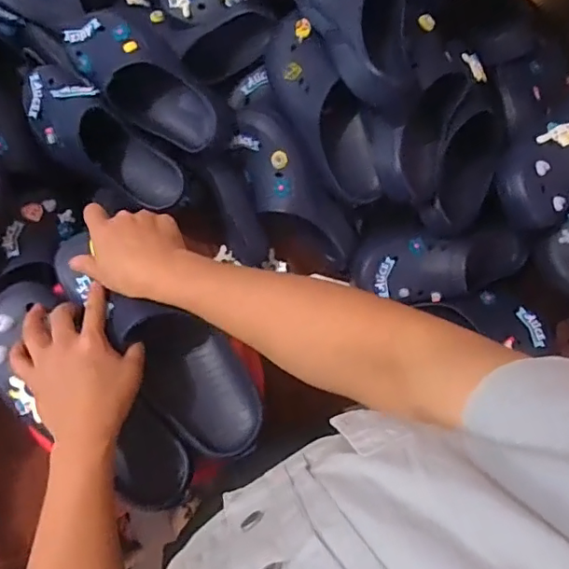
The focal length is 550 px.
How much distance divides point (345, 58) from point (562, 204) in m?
0.357

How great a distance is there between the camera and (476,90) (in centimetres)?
85.2

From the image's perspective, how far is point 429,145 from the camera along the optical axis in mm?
768

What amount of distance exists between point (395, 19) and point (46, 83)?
0.488 meters

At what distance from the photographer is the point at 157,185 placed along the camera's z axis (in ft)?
2.600

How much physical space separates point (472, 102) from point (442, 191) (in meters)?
0.169

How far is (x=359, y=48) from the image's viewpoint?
2.188 ft

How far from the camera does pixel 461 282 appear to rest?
2.698 ft

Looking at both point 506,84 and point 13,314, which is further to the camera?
point 506,84

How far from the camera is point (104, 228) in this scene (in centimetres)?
52.4

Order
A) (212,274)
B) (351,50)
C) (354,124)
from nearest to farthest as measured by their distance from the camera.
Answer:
(212,274) < (351,50) < (354,124)

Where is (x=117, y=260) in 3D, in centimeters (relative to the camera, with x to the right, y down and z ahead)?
(-15.6, -2.2, 51.1)

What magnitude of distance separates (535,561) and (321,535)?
0.097m

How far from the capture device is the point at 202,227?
0.883 metres

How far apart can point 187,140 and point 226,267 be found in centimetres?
36.1

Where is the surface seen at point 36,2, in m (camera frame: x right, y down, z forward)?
(-0.400, -0.456, 0.881)

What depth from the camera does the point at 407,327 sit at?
37.7cm

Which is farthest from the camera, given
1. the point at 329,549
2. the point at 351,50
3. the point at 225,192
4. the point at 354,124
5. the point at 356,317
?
the point at 225,192

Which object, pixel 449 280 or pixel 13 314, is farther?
pixel 449 280

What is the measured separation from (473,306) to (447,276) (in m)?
0.065

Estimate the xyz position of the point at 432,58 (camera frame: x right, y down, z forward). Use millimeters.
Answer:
(211, -323, 779)

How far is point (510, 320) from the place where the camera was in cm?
84.3

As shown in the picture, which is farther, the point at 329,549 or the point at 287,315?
the point at 287,315
